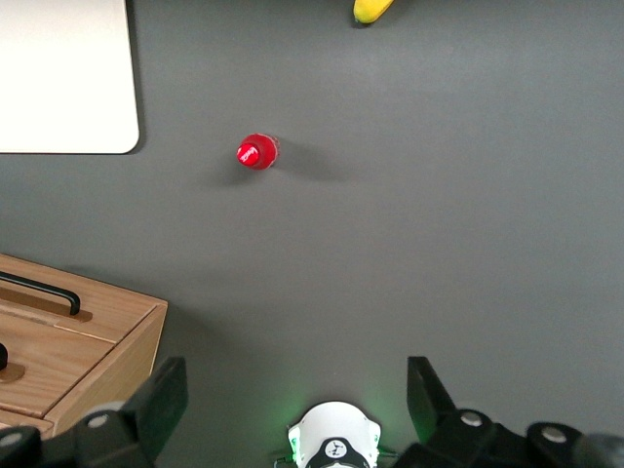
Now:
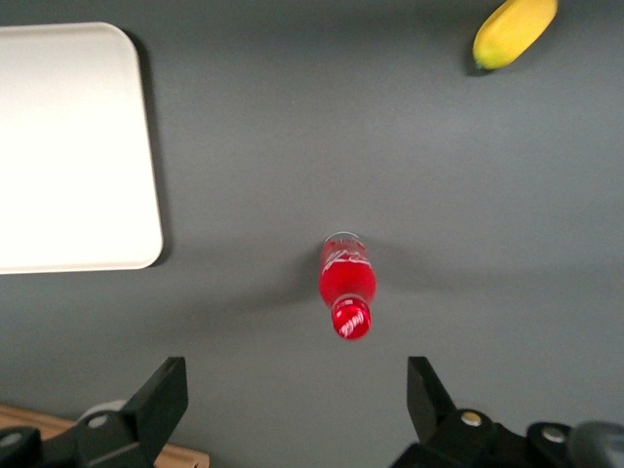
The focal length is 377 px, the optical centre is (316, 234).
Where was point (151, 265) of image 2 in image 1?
[131, 151]
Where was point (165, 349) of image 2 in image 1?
[138, 216]
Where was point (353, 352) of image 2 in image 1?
[273, 224]
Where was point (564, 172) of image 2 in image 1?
[418, 98]
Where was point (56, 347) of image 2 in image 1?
[58, 212]
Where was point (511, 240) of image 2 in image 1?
[383, 146]
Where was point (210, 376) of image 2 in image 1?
[170, 238]
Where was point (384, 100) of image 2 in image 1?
[296, 41]
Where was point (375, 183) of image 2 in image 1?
[289, 100]
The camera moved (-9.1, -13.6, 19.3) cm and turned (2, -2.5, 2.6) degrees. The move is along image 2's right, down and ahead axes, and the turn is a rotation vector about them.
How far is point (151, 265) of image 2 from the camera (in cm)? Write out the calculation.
In image 1: (131, 151)
Lens distortion: small
Corrected for the turn = (131, 151) rotated by (-2, 2.5, -2.6) degrees = (149, 174)
Disparity in y = 174 − 265 = -91 px
Pixels from centre = 174 − 234 = -60 px
Depth = (focal length × move down − pixels from centre × move ahead) ÷ disparity = (377 × (-13.6) − (-60) × 19.3) ÷ (-91) = (-5127.2 − (-1158)) ÷ (-91) = -3969.2 ÷ (-91) = 43.6 cm
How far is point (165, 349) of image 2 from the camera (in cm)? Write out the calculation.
In image 1: (138, 216)
Lens distortion: small
Corrected for the turn = (138, 216) rotated by (-2, 2.5, -2.6) degrees = (158, 237)
Disparity in y = 237 − 349 = -112 px
Pixels from centre = 237 − 234 = 3 px
Depth = (focal length × move down − pixels from centre × move ahead) ÷ disparity = (377 × (-13.6) − 3 × 19.3) ÷ (-112) = (-5127.2 − 57.9) ÷ (-112) = -5185.1 ÷ (-112) = 46.3 cm
